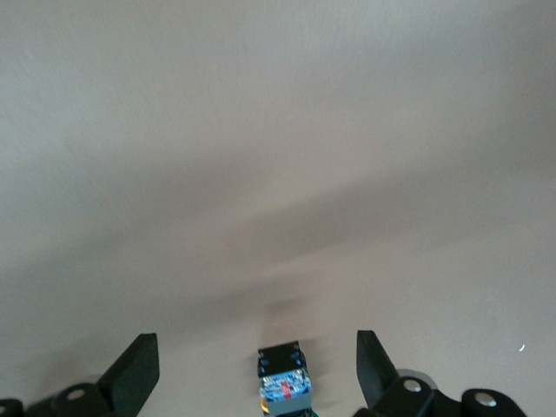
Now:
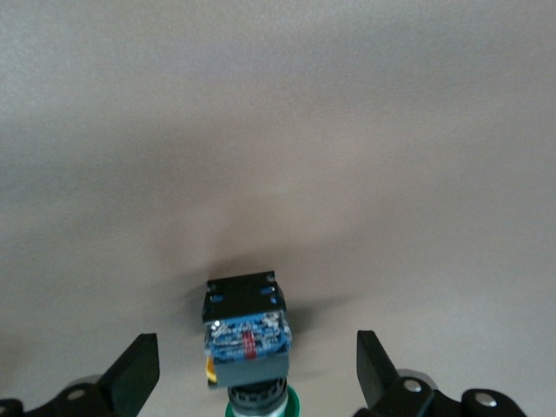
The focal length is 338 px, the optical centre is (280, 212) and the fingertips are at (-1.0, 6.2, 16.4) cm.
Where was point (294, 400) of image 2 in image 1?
out of view
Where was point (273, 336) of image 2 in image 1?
[299, 383]
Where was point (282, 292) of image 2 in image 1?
[304, 355]
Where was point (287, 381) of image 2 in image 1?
[313, 410]
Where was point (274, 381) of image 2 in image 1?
[303, 410]
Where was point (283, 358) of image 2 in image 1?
[307, 396]
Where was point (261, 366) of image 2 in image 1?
[294, 401]
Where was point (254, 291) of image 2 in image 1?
[287, 356]
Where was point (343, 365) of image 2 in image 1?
[352, 396]
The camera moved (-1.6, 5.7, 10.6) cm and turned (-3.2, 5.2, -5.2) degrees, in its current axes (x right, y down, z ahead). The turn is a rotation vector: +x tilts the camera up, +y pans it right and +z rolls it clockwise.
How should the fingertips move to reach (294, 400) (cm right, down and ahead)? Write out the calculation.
In image 1: out of view, so can't triangulate
Depth ~ 17.4 cm
Right of the camera = (x - centre x) * depth / focal length = (294 - 280) * 17.4 / 338 = 0.7 cm
Down from the camera = (y - centre y) * depth / focal length = (400 - 212) * 17.4 / 338 = 9.7 cm
Offset = (right, down, depth) - fingertips = (0.7, 9.7, 17.4) - (-1.0, 6.2, 16.4) = (1.7, 3.5, 1.0) cm
Between the fingers? no
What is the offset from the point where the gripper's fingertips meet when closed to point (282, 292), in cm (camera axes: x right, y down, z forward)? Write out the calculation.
In image 1: (304, 355)
Lens distortion: small
Corrected for the turn = (304, 355) rotated by (3.2, -5.2, 5.2) degrees = (261, 333)
Disparity in y = 333 - 292 = 41 px
Pixels from centre = 333 - 212 = 121 px
Depth = (focal length * move down - pixels from centre * move ahead) / disparity = (338 * 5.7 - 121 * 10.6) / 41 = (1926.6 - 1282.6) / 41 = 644 / 41 = 15.7 cm
Right of the camera = (x - centre x) * depth / focal length = (282 - 280) * 15.7 / 338 = 0.1 cm
Down from the camera = (y - centre y) * depth / focal length = (292 - 212) * 15.7 / 338 = 3.7 cm
Offset = (right, down, depth) - fingertips = (0.1, 3.7, 15.7) - (-1.0, 6.2, 16.4) = (1.1, -2.5, -0.7) cm
Between the fingers? no
